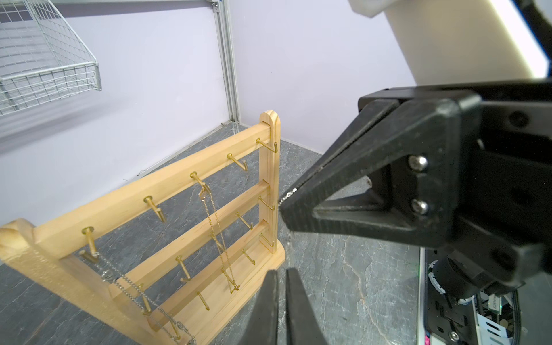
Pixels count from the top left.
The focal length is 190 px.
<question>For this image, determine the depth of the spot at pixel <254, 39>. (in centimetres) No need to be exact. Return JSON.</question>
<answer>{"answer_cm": 66}</answer>
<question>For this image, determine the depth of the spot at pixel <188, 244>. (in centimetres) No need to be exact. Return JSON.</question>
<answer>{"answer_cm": 23}</answer>
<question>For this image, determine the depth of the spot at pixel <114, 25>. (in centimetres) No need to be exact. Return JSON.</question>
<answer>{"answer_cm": 44}</answer>
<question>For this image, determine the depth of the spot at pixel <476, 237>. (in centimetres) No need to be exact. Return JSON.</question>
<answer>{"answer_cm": 7}</answer>
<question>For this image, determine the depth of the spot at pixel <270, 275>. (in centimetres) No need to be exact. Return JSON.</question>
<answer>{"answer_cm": 9}</answer>
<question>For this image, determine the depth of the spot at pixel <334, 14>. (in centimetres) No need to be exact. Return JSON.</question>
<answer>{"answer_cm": 51}</answer>
